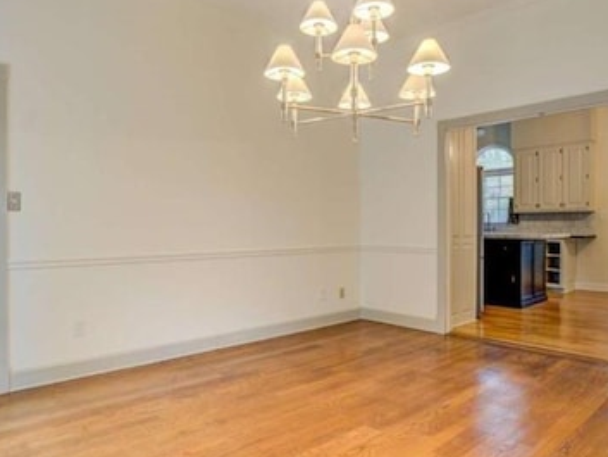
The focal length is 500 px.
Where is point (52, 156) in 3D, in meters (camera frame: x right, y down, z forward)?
(-1.83, -0.53, 3.66)

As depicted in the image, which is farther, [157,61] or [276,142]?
[276,142]

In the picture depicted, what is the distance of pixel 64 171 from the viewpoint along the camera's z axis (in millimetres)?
3719

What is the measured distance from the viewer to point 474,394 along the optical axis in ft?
11.2

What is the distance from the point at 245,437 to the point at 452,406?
1.33 meters

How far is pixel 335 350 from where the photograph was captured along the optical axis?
4.57 m

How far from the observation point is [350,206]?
231 inches

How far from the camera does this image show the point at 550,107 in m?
4.37

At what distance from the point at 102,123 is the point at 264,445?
2663 millimetres

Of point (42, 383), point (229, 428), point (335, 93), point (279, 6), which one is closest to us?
point (229, 428)

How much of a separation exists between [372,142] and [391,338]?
2266 millimetres

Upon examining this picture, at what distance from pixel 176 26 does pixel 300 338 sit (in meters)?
3.13

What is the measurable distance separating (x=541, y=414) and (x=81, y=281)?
10.8ft

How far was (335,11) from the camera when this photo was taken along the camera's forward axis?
464 cm

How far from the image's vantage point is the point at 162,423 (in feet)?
9.84

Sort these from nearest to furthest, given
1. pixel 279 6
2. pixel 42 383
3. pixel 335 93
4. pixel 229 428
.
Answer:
pixel 229 428, pixel 42 383, pixel 279 6, pixel 335 93

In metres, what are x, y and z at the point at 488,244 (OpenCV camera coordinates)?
(2.52, 0.20, 6.80)

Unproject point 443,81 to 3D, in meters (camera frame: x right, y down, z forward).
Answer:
(1.44, -1.51, 5.08)

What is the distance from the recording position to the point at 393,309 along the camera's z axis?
18.6 ft

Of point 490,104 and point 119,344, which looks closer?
point 119,344

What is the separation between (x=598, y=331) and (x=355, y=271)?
261 centimetres

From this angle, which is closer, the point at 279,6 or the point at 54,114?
the point at 54,114

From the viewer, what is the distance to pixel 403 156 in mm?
5508
